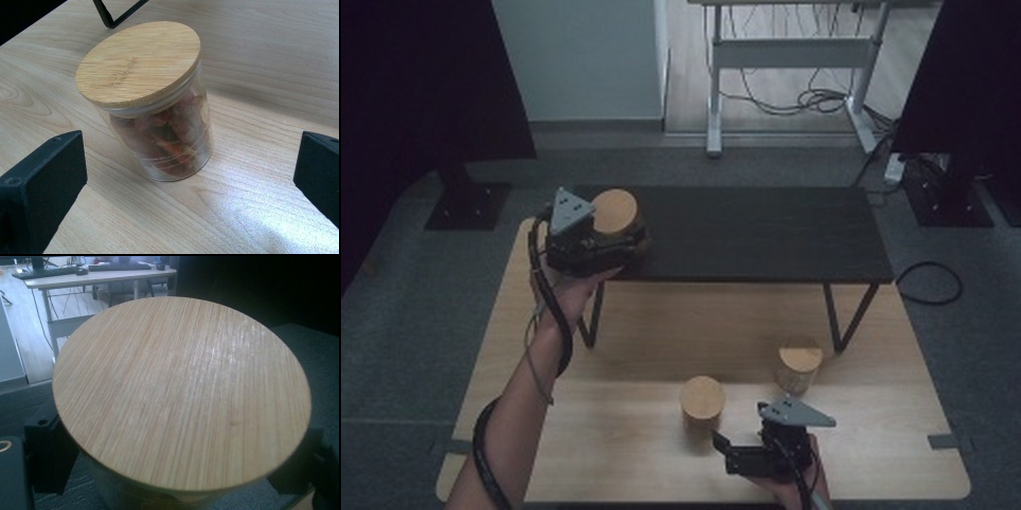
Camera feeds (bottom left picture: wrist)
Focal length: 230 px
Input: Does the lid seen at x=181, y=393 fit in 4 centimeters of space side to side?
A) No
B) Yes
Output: A)
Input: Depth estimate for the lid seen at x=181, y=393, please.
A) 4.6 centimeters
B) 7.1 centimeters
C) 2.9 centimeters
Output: B)
